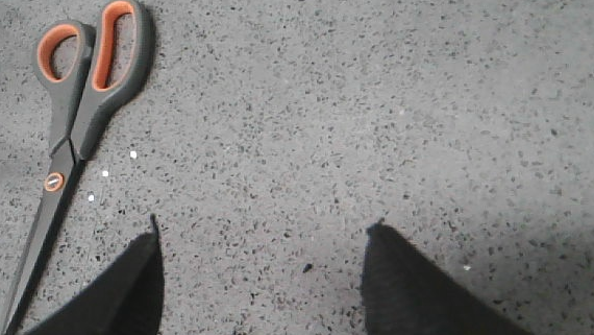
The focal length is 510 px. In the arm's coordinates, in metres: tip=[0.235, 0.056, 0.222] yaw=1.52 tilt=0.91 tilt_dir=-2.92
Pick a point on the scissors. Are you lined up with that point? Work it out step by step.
Scissors: pixel (87, 99)
Going straight down, the gripper lands at: (360, 326)
Error right in the image ≈ -0.137 m
Error up in the image ≈ 0.126 m
Image right, in the arm's axes = (cos(yaw), sin(yaw)) = (cos(1.52), sin(1.52)) = (0.051, 0.999)
Image up, in the arm's axes = (-sin(yaw), cos(yaw)) = (-0.999, 0.051)
Move = error right × image right + error up × image up = -0.137 × (0.051, 0.999) + 0.126 × (-0.999, 0.051) = (-0.133, -0.130) m
New position = tip + move = (0.235, 0.056) + (-0.133, -0.130) = (0.102, -0.074) m
Distance to move = √((-0.133)² + (-0.130)²) = 0.186 m
Lined up (within 0.02 m)? 0.186 ≥ 0.02, so no
